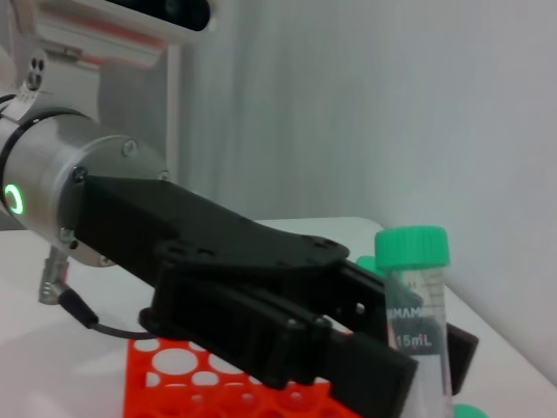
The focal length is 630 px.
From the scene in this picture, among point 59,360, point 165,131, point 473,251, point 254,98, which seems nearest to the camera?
point 59,360

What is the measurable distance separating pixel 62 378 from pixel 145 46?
28.0cm

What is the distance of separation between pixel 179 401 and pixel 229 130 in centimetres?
100.6

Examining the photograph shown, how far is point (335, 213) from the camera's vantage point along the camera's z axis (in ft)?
2.896

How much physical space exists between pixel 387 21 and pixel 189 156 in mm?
1027

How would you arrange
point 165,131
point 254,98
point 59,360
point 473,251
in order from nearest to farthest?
point 59,360 < point 473,251 < point 254,98 < point 165,131

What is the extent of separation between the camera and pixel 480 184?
23.60 inches

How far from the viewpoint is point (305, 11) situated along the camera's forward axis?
959mm

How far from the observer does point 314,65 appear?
93.6cm

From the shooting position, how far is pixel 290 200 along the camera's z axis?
3.392 feet

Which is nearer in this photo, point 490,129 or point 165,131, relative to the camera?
point 490,129

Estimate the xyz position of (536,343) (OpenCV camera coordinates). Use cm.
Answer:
(21.8, 11.4, 53.8)

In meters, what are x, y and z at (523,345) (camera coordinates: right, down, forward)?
(0.213, 0.119, 0.553)

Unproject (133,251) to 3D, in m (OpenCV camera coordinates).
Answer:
(-0.041, 0.012, 0.178)

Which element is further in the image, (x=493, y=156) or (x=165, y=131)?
(x=165, y=131)

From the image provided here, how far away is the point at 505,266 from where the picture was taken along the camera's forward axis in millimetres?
570

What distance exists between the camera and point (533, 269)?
0.539 m

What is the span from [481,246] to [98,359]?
36.2 centimetres

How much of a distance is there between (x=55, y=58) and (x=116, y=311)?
32.9cm

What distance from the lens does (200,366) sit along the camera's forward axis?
42.3 centimetres

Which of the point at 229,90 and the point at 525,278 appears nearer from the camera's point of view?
the point at 525,278

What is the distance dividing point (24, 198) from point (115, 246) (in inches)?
1.67

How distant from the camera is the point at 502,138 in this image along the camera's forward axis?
22.48 inches
